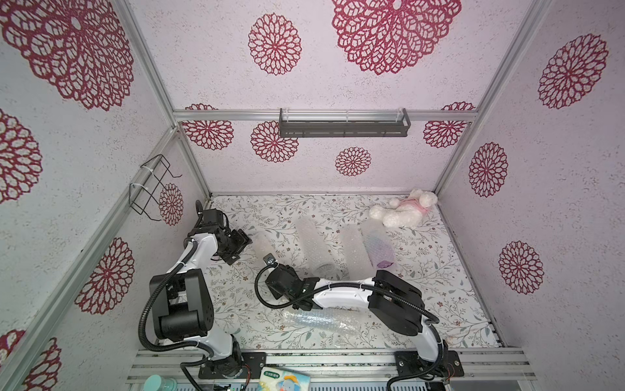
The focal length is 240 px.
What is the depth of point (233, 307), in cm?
87.7
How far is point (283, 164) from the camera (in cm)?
115.4
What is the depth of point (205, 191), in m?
1.240
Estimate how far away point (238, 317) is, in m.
0.852
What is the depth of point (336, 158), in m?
1.137
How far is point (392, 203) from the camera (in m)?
1.163
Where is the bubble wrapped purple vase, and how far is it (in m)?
(379, 247), 0.930 m
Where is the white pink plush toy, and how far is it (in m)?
(404, 213), 1.010 m
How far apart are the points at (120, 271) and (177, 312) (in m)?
0.393
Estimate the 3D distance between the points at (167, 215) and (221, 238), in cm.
41.8
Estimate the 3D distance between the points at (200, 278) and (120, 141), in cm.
54.1
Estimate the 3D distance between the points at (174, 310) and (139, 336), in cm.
7.3
